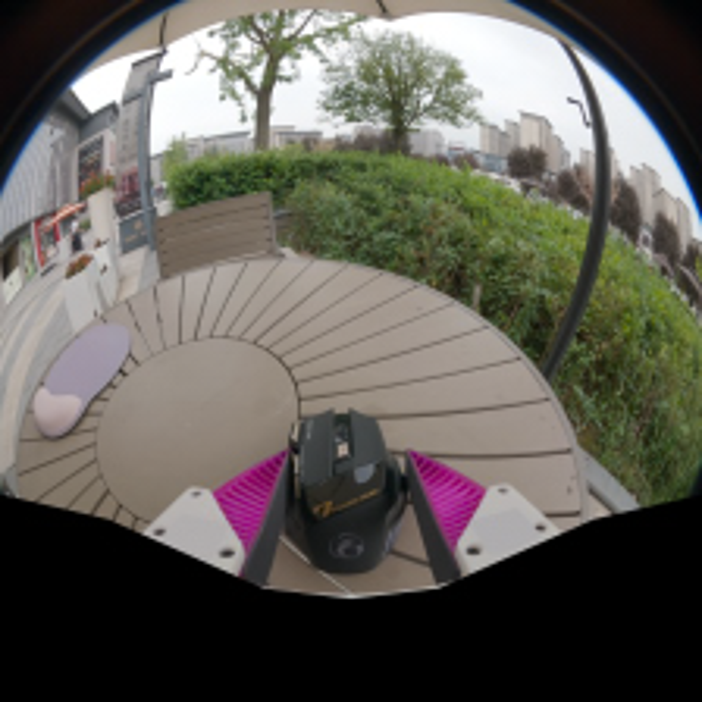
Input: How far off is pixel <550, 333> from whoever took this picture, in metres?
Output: Approximately 1.126 m.
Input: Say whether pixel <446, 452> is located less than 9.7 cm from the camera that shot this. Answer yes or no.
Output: No
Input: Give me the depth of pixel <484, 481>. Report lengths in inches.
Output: The depth is 7.4 in.
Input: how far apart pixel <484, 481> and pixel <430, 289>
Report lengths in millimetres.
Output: Somewhere around 335 mm.
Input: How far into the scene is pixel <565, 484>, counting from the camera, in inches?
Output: 6.6 in or so.
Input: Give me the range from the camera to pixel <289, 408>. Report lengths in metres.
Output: It's roughly 0.247 m from the lens.
